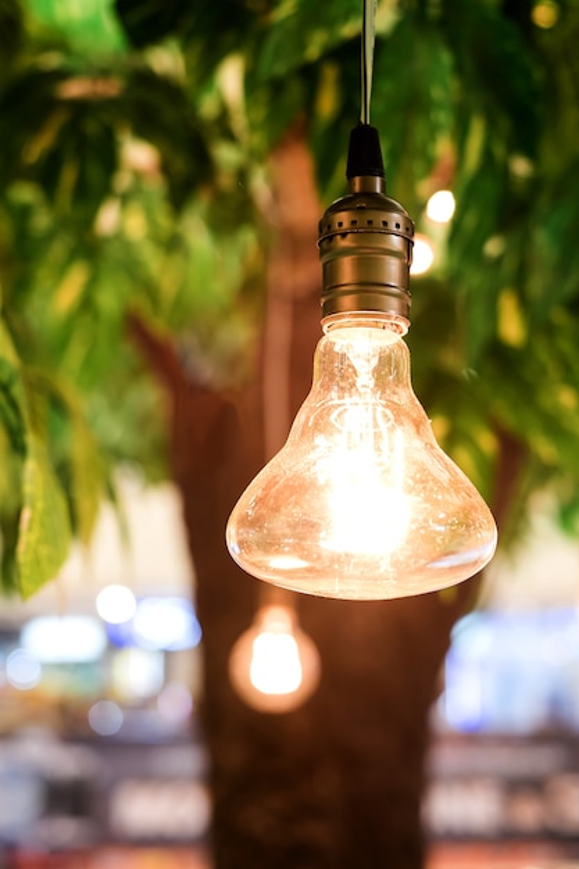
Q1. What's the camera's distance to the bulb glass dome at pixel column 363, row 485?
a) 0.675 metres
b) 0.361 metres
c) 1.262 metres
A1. a

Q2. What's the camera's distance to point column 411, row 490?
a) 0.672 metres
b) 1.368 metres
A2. a

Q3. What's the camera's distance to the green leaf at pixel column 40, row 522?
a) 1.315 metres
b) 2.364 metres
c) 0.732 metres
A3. c

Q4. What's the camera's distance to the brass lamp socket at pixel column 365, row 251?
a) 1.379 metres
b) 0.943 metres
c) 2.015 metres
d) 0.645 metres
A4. d

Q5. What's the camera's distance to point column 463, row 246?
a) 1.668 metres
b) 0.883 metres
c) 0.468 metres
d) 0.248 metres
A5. b

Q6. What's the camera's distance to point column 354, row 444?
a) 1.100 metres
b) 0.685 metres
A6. b

